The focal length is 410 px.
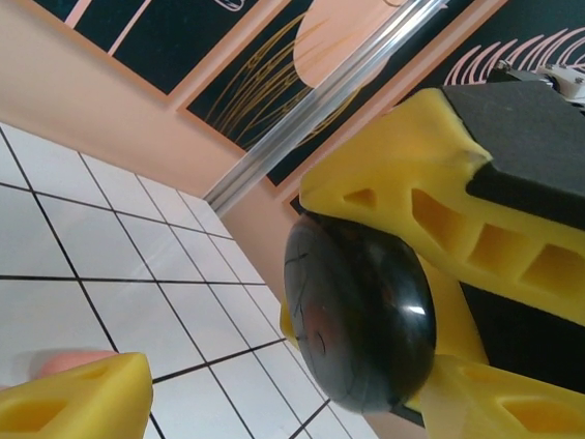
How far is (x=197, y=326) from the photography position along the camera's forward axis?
418 millimetres

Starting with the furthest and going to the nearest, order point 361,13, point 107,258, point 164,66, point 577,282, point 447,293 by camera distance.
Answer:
1. point 361,13
2. point 164,66
3. point 107,258
4. point 447,293
5. point 577,282

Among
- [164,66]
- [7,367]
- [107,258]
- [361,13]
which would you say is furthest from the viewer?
[361,13]

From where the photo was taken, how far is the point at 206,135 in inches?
26.43

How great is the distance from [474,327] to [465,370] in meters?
0.049

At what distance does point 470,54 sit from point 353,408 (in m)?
0.769

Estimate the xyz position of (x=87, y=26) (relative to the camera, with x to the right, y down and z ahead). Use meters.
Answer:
(-0.212, -0.199, 0.415)

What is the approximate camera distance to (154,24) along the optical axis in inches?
18.19

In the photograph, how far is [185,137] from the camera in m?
0.640

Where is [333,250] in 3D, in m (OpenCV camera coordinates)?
(0.009, 0.006, 0.085)

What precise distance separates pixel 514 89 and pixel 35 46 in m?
0.447

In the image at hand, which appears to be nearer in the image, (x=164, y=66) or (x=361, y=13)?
(x=164, y=66)

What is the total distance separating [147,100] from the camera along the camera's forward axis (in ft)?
1.763

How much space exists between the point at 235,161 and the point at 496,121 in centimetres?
72.1

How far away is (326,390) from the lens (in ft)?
0.318

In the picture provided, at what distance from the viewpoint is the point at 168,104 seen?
1.854 ft

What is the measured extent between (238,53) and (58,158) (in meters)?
0.285

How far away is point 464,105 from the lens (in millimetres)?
90

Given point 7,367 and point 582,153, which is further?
point 7,367

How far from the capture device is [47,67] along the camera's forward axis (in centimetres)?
41.7

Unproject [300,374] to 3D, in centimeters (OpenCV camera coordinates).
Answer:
(1.1, 20.4, 53.7)

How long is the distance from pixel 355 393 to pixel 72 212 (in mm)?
377

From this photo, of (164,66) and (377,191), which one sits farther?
(164,66)
